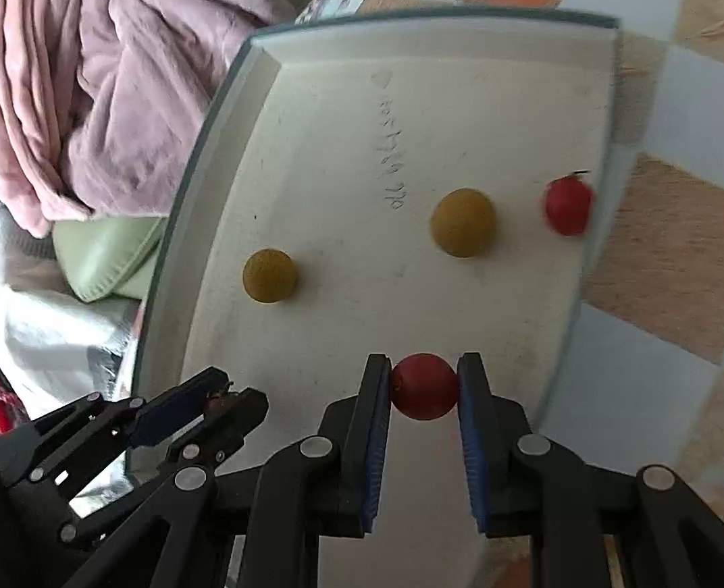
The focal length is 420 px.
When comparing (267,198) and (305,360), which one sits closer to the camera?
(305,360)

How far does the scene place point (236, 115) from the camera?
9.15 inches

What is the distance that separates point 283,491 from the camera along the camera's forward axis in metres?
0.067

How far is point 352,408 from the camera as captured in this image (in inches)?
3.80

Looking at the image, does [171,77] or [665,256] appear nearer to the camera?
[665,256]

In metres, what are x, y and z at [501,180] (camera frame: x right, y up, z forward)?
(0.056, 0.046, 0.158)

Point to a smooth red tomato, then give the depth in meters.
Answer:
(425,387), 0.111 meters

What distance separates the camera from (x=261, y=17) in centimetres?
45.9

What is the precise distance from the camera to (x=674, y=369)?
117 mm

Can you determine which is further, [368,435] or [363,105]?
[363,105]

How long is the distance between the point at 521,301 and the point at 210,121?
0.653 ft

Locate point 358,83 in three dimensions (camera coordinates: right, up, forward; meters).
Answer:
(-0.005, 0.114, 0.206)

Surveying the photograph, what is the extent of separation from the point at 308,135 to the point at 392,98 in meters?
0.052

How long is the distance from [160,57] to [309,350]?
0.465 m

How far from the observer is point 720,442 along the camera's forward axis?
0.101 m

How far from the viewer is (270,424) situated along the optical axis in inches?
8.00

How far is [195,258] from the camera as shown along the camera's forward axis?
24.1cm

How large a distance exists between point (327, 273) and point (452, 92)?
0.104 meters
